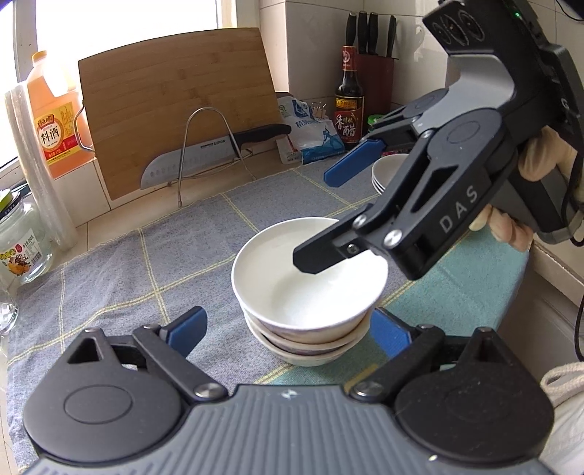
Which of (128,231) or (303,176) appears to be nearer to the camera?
(128,231)

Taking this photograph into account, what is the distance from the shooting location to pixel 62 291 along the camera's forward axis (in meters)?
0.28

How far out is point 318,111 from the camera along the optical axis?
55.2 cm

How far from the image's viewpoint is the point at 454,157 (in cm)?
8.5

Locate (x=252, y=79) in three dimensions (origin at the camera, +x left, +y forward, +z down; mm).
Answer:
(70, 456, -315)

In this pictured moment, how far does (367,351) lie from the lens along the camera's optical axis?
0.23 metres

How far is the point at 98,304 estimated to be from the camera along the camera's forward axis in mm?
268

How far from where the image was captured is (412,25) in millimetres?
444

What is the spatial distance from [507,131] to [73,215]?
593 millimetres

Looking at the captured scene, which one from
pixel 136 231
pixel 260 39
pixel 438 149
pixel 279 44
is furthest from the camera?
pixel 279 44

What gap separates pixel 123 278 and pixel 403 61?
73.9cm

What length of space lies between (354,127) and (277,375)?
53.7 centimetres

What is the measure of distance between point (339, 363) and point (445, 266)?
185 millimetres

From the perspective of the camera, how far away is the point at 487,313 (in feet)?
0.78

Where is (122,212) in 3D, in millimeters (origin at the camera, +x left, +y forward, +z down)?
(311, 438, -57)

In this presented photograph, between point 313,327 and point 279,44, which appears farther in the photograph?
point 279,44

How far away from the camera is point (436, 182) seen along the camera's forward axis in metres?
0.09
